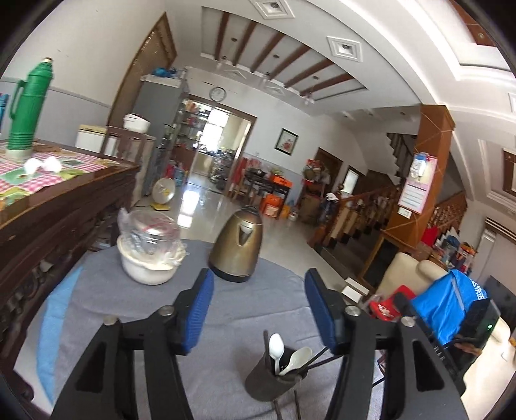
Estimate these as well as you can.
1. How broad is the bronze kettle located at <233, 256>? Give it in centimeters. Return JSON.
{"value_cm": 13.5}
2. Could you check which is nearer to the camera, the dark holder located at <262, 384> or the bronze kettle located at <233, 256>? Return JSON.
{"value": "dark holder"}
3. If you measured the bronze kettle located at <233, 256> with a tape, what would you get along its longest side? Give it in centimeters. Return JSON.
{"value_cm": 24.3}
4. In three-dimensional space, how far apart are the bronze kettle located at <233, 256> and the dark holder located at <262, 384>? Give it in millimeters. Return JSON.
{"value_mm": 387}
